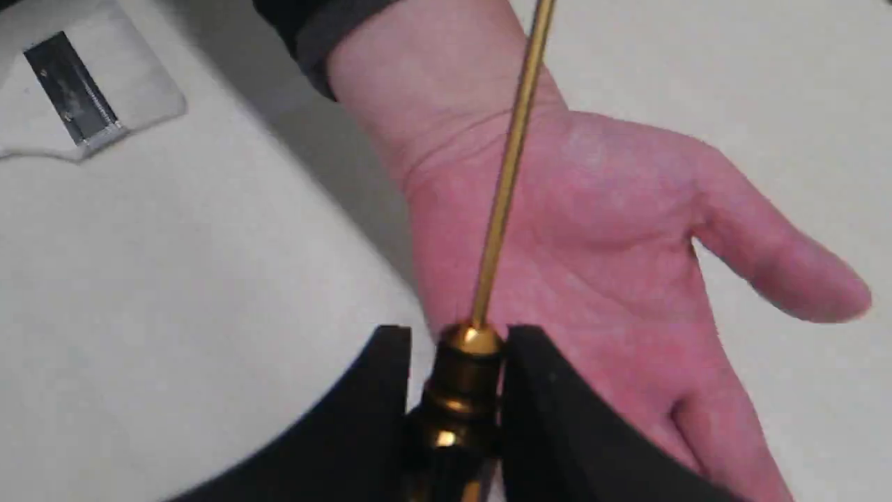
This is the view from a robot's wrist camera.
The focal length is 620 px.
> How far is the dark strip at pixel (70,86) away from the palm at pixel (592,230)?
36.0 cm
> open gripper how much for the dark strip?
2.8 cm
